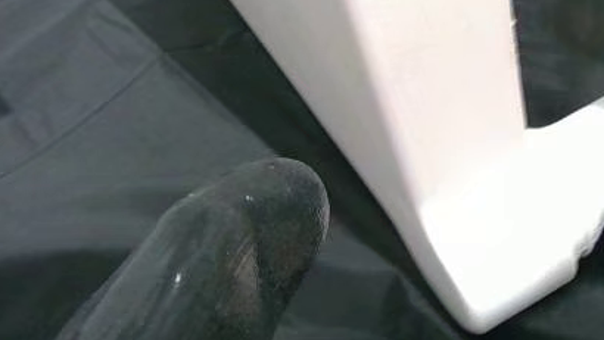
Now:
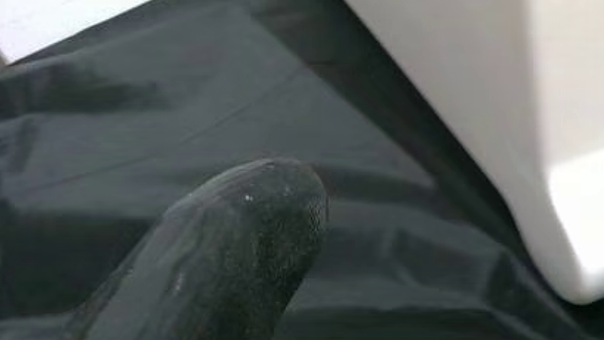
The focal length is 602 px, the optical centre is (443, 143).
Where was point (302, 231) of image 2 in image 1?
on the gripper
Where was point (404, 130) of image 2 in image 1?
[280, 129]
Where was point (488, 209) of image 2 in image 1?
[375, 222]
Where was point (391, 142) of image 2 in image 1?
[266, 145]
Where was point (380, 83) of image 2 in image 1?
[252, 70]
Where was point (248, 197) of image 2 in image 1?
on the gripper
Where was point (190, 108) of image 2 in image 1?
[35, 116]
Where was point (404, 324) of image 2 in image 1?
out of view
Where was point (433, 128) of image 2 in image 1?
[312, 125]
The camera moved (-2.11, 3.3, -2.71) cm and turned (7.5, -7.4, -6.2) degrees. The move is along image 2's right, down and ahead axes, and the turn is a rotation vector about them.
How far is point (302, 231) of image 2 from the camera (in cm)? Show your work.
In image 1: it moves with the camera, so can't triangulate
Depth by eye ≈ 9.3 cm
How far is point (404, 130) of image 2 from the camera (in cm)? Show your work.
In image 1: (280, 129)
Lens distortion: small
With the camera's turn undone = (280, 129) rotated by (-7.5, 7.4, 6.2) degrees = (359, 194)
Parallax in y = 194 - 130 = 64 px
Pixels from centre = 194 - 143 = 51 px
Depth = (focal length × move down - pixels from centre × move ahead) / parallax = (602 × 3.3 - 51 × (-2.71)) / 64 = (1986.6 - (-138.21)) / 64 = 2124.81 / 64 = 33.2 cm
